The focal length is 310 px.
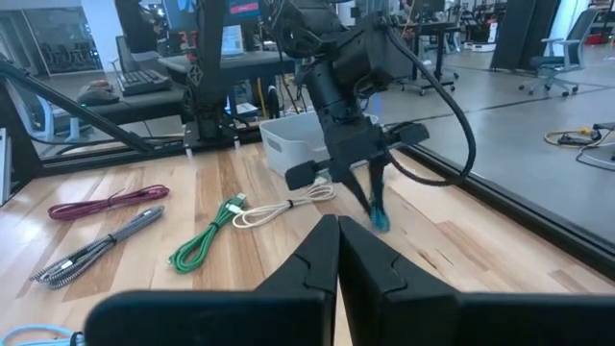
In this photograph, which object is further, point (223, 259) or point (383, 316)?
point (223, 259)

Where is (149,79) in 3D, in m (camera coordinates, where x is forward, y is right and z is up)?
(1.101, -0.554, 0.336)

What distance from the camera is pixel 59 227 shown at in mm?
456

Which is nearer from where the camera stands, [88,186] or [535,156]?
[88,186]

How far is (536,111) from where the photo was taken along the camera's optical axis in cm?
360.9

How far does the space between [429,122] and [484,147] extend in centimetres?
78.4

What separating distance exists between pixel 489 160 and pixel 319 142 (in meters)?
2.445

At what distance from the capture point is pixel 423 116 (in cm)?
363.2

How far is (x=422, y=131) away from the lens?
36.5 centimetres

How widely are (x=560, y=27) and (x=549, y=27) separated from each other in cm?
14.3

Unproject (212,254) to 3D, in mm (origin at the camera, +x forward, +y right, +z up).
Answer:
(384, -115, -97)

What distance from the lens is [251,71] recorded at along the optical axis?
1093 millimetres

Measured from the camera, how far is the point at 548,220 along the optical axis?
1.233ft

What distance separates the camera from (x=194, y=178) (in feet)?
1.911

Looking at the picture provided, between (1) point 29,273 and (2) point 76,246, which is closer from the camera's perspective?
(1) point 29,273

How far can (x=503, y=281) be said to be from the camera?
1.035ft

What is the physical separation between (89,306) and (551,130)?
386.0 cm
